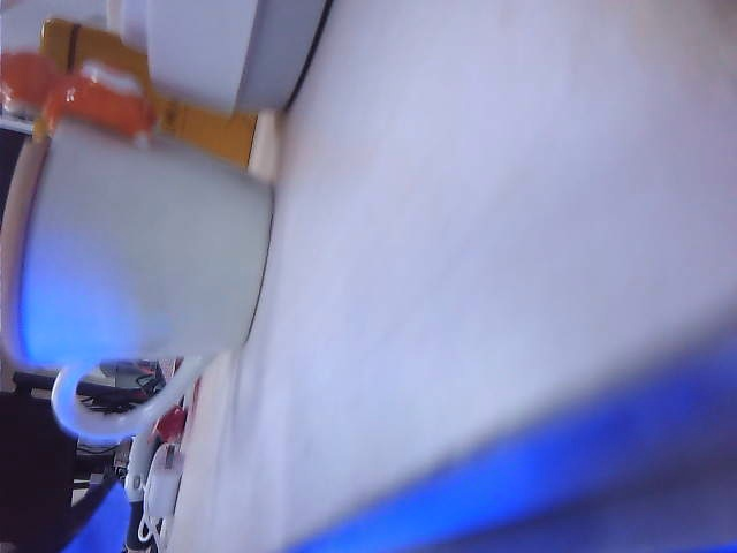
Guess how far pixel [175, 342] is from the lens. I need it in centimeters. 19.8 centimeters.
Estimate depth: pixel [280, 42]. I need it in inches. 6.3 inches.
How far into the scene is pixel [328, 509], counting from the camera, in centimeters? 8.4 centimeters.
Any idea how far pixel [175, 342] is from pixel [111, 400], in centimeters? 132.8 centimeters.
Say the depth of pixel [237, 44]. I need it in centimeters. 15.7 centimeters.
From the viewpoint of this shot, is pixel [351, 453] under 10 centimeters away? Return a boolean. True
